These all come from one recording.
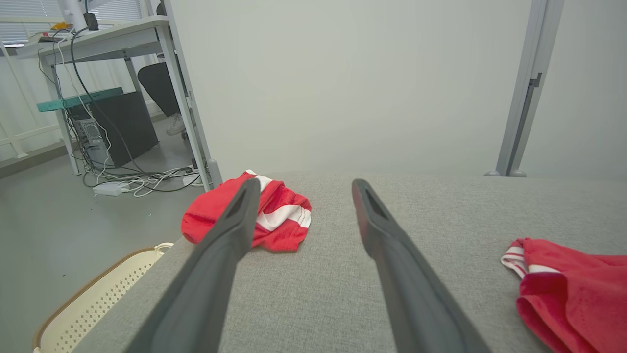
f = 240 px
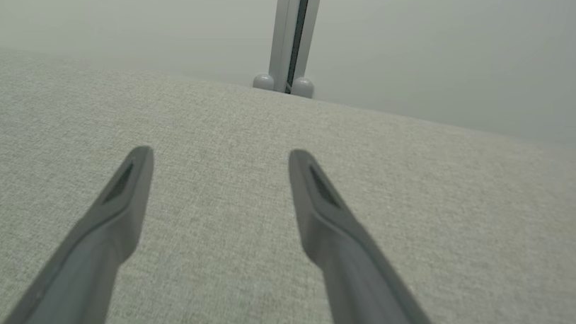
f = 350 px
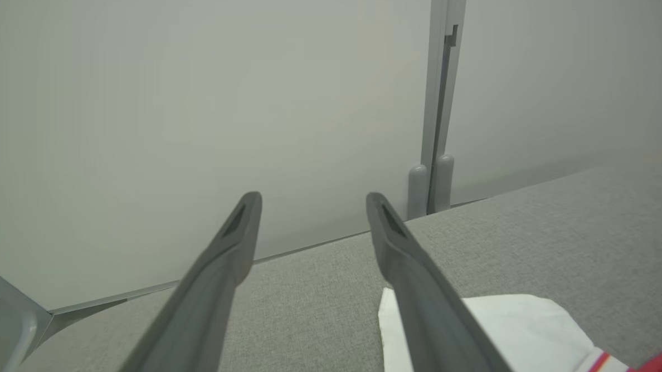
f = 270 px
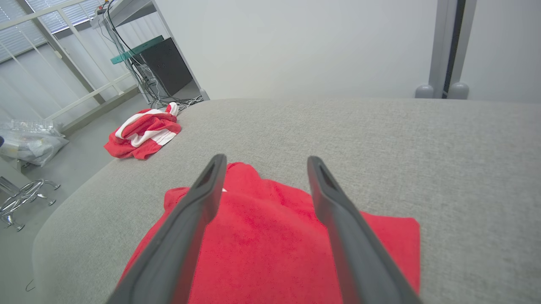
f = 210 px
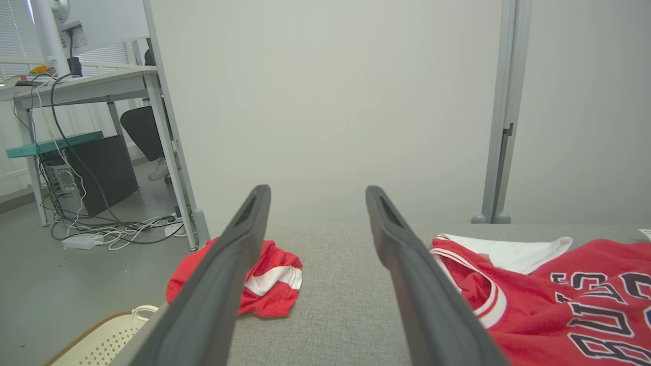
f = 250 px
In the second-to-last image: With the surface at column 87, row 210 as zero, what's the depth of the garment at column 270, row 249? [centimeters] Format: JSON {"answer_cm": -18.2}
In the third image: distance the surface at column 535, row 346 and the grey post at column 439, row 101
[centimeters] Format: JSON {"answer_cm": 41.7}
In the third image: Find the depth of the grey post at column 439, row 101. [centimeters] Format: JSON {"answer_cm": 50.2}
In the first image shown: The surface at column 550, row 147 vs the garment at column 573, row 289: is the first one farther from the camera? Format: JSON {"answer": true}
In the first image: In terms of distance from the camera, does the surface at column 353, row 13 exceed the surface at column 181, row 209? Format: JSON {"answer": false}
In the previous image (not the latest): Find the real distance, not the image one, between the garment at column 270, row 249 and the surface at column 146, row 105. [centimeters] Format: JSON {"answer_cm": 244.1}
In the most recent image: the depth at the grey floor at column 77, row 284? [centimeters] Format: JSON {"answer_cm": 95.4}
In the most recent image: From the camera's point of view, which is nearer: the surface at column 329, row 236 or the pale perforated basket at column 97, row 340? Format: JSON {"answer": "surface at column 329, row 236"}
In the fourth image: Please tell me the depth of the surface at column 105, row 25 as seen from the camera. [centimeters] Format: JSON {"answer_cm": 148.4}
